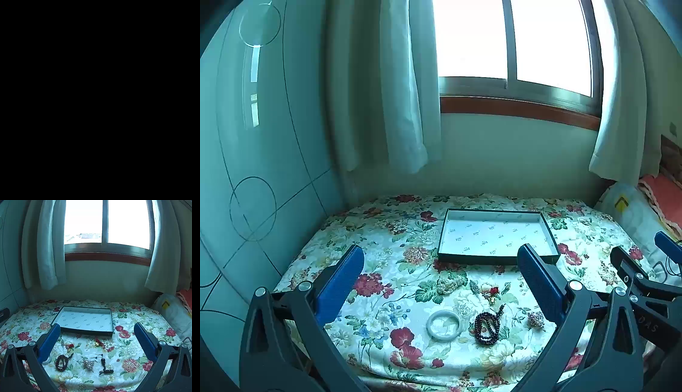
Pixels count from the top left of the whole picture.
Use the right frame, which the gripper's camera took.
Measured from the camera, the tray near (548, 233) is 50 cm away.
Point (344, 207) has a depth from the camera of 89 cm.
From the viewpoint of this photo, point (497, 304) is 34 cm away.
The range from the camera to point (400, 260) is 46 cm.
The camera is separated from point (473, 139) by 75 cm.
The camera depth at point (459, 260) is 45 cm.
Point (510, 172) and the tray near (548, 233) are 37 cm apart.
Seen from the camera, point (436, 180) lies at a depth of 84 cm.
